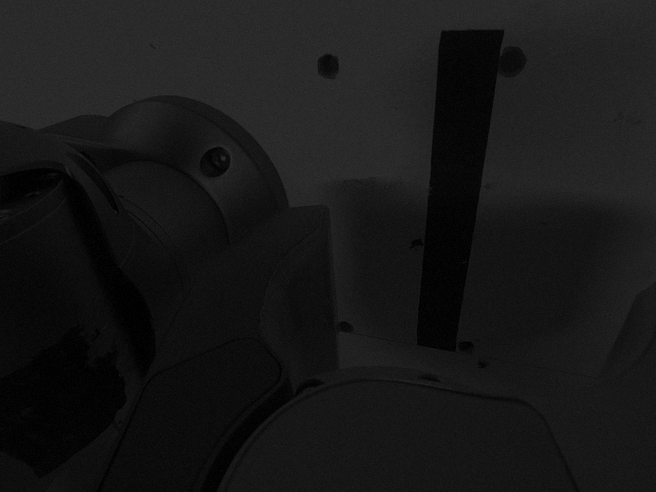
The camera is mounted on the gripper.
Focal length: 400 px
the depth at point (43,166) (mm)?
The camera is 103 mm from point (43,166).
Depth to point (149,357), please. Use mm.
Point (149,357) sits about 146 mm away.
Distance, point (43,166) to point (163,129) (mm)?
I'd say 73 mm.
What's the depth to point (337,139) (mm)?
Looks like 166 mm.
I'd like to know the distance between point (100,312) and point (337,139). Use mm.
About 108 mm, straight-line.
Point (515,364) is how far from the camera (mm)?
Close to 203 mm.
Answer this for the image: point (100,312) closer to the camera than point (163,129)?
Yes
